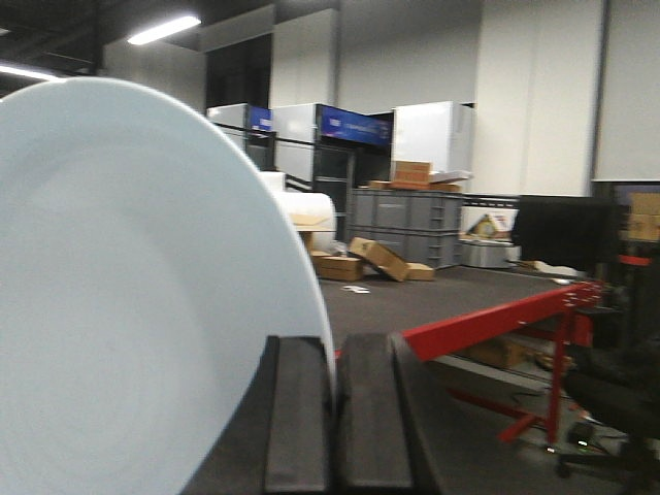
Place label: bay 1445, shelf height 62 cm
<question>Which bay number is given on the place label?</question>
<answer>The label gives bay 1445.</answer>
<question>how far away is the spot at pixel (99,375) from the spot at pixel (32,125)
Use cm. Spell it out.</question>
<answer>Eight centimetres.</answer>
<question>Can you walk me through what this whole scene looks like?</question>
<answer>A large, smooth white rounded object fills the left side of the view, next to the dark gripper fingers at the bottom. Behind it is a workshop or warehouse-like room with a red-edged dark table, cardboard boxes, grey storage bins and a dark office chair on the right. Tall pale wall panels and bright strip lights are visible higher up.</answer>
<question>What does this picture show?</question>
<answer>It shows a pale, plate-like object close to a dark gripper, with a workshop-like room full of boxes, bins and a red-framed table behind it.</answer>
